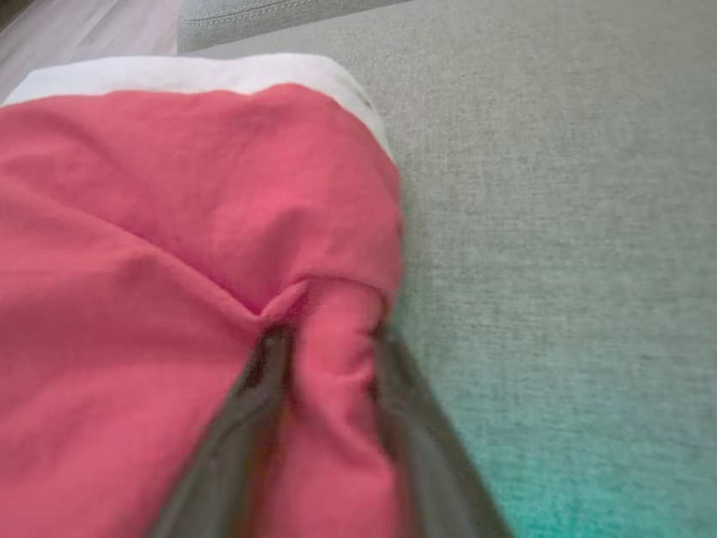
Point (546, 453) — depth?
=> approx. 3.6 in
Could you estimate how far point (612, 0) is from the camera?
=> approx. 8.0 in
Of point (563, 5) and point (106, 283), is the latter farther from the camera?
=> no
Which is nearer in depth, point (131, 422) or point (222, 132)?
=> point (131, 422)
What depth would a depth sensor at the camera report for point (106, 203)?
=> approx. 4.4 in
